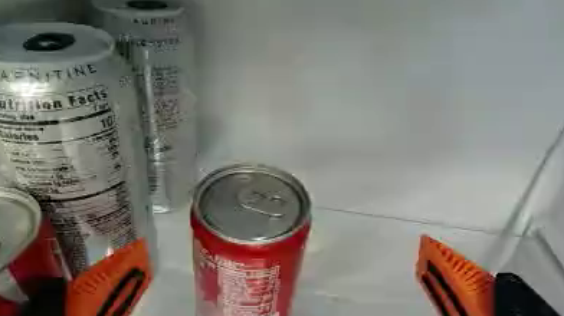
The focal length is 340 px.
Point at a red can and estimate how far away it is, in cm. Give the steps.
Position in the image: (251, 207)
Edges: (194, 262), (301, 262)
Apparent size = 301 − 194 = 107 px
Actual size ≈ 4.9 cm
Distance = focal length × actual size ÷ apparent size = 340 × 4.9 ÷ 107 = 15.6 cm
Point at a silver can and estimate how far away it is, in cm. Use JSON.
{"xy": [46, 85], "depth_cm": 12.9}
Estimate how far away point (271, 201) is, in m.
0.16
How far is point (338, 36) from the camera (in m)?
0.25
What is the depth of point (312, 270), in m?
0.38
